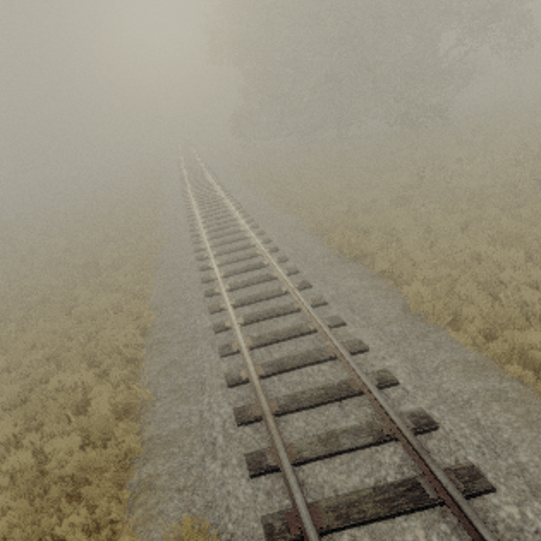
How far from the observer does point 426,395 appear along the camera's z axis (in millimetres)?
8138

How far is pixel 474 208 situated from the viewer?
54.3ft

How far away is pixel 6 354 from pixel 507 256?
12.3 metres

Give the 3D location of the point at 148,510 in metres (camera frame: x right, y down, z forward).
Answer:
(-1.64, 3.19, 7.11)

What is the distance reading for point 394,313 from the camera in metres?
11.3

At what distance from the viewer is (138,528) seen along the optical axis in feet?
22.6

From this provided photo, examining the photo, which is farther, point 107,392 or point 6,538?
point 107,392

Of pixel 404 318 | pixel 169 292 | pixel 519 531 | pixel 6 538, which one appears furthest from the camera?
pixel 169 292

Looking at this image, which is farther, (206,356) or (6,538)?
(206,356)

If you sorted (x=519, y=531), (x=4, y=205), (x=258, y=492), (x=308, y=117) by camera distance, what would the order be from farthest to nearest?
(x=4, y=205), (x=308, y=117), (x=258, y=492), (x=519, y=531)

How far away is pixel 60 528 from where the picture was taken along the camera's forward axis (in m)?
7.07

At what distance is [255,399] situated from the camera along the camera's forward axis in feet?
29.1

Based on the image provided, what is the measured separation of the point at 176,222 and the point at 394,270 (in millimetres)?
13820

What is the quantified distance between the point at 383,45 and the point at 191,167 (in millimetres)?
20217

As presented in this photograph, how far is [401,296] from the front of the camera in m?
12.2

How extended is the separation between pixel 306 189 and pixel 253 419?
1937 centimetres

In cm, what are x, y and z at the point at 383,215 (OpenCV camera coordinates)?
(357, -179, 1865)

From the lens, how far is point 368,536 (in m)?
5.89

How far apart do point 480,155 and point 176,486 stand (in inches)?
834

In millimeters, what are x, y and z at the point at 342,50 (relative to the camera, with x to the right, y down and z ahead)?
(3660, -11759, 30322)

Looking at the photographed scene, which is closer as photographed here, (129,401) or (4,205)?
(129,401)

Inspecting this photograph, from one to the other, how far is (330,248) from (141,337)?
253 inches
